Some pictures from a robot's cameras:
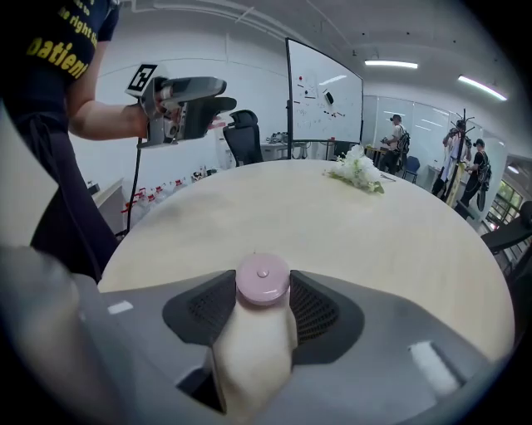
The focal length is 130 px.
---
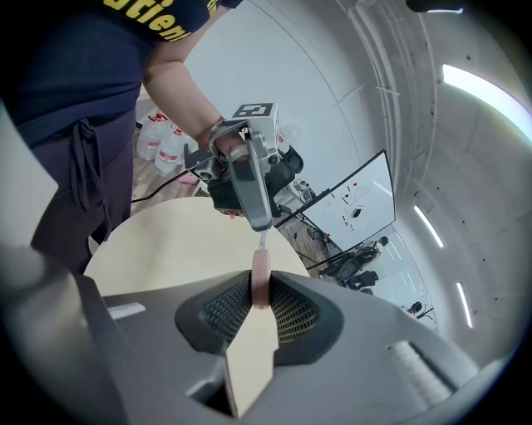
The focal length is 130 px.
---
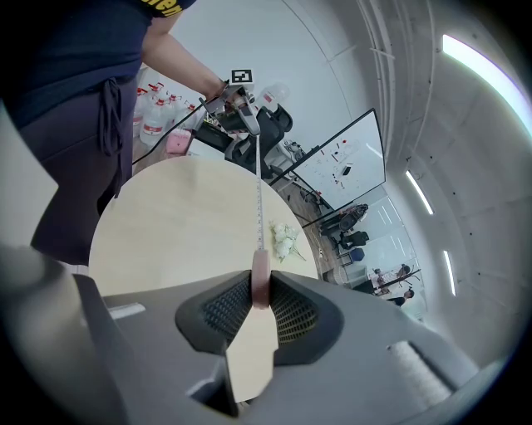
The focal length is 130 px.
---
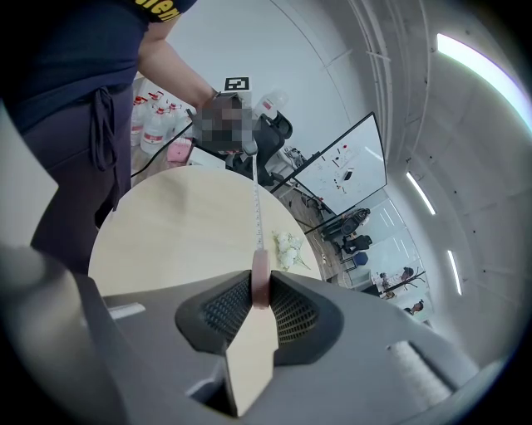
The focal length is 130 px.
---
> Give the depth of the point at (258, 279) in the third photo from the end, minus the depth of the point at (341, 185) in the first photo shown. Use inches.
-9.3 inches
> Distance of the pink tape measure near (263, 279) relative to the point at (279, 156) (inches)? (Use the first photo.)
about 81.6 inches
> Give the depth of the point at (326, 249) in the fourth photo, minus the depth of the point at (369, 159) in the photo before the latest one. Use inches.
80.7 inches
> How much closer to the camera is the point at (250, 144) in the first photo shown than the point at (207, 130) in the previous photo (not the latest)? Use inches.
7.0 inches
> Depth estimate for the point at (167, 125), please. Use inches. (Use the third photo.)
about 42.0 inches
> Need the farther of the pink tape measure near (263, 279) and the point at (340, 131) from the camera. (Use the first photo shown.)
the point at (340, 131)
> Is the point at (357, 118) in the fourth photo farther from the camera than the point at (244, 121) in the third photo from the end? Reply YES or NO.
YES
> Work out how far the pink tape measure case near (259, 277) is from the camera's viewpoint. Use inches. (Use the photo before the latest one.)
about 3.7 inches
